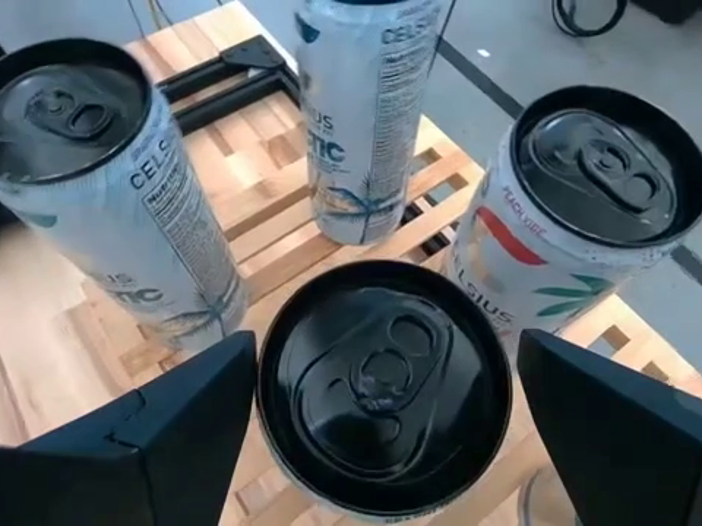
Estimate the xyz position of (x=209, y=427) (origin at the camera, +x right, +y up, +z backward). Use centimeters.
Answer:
(-2.4, -2.8, -7.9)

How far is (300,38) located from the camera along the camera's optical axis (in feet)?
0.59

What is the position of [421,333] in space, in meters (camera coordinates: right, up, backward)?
(0.018, -0.018, -0.118)

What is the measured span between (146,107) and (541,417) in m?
0.13

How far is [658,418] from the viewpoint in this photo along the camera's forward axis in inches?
2.56

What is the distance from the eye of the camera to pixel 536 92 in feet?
5.53

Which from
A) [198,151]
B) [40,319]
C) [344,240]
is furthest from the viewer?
[198,151]

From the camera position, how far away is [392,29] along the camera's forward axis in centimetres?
16.3

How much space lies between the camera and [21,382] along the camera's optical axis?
41.2 centimetres

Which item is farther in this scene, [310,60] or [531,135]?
[310,60]

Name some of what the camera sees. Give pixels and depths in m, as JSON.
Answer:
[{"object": "white can", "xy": [89, 174], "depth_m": 0.126}, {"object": "black lid", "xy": [386, 371], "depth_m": 0.112}]

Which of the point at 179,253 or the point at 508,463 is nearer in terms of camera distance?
the point at 179,253

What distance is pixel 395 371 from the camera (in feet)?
0.37

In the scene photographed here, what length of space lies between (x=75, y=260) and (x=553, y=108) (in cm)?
16.1

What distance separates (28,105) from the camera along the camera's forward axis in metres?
0.13

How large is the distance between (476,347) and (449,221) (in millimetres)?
189

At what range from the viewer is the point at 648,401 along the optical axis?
69 millimetres

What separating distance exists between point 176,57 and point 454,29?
151.1 centimetres
